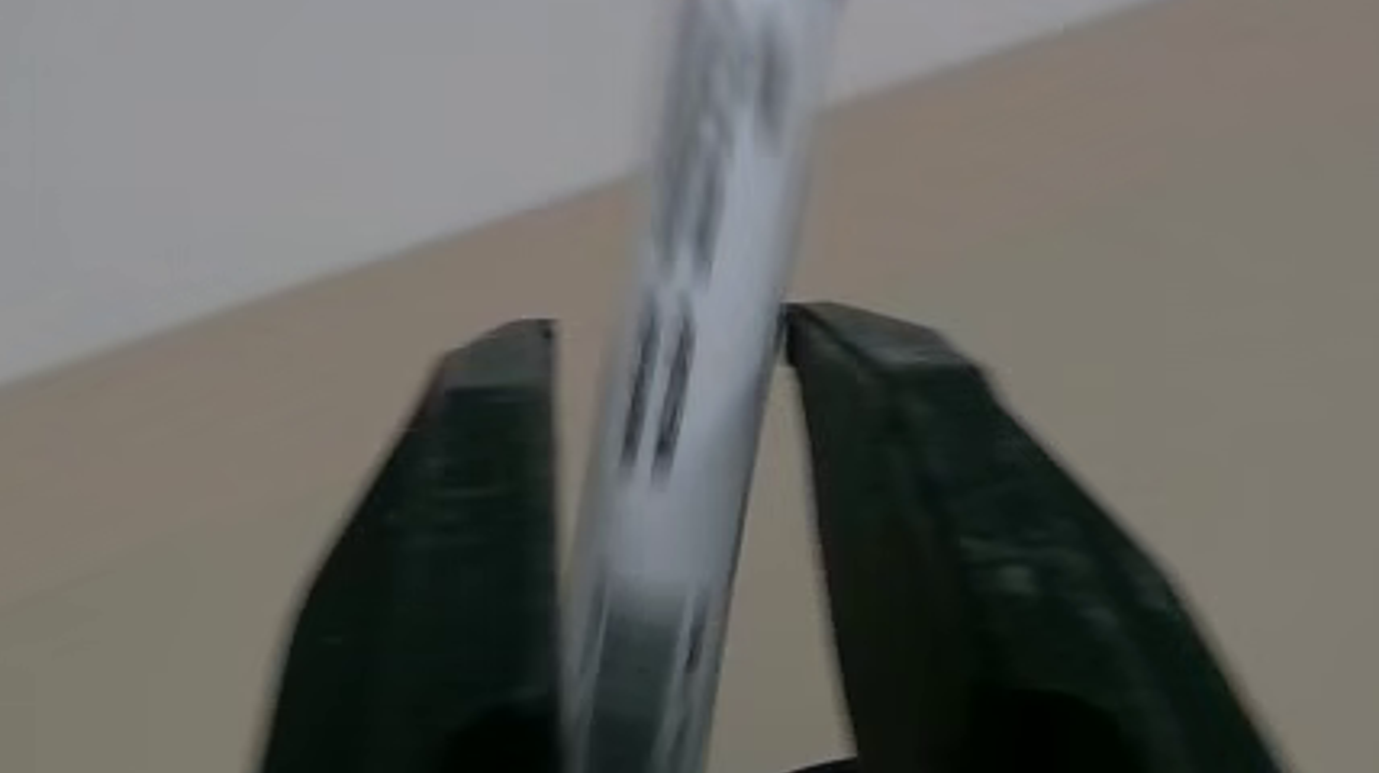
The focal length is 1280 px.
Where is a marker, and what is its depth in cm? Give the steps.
Location: (687, 372)
Edge pixels: (639, 253), (785, 278)
Size in pixels = sqrt((785 - 639)^2 + (278 - 253)^2) = 148 px
True size ≈ 1.2 cm
Distance = focal length * true size / size in pixels = 1280 * 1.2 / 148 = 10.4 cm
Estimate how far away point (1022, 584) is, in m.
0.066
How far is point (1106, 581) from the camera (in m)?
0.067
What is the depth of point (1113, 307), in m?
0.430
